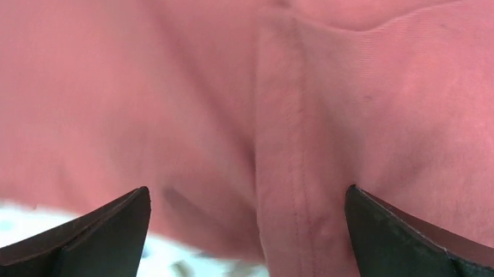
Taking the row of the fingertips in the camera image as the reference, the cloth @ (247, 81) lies above it.
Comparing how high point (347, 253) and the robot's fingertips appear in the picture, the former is lower.
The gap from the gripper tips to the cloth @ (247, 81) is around 5.0 cm.
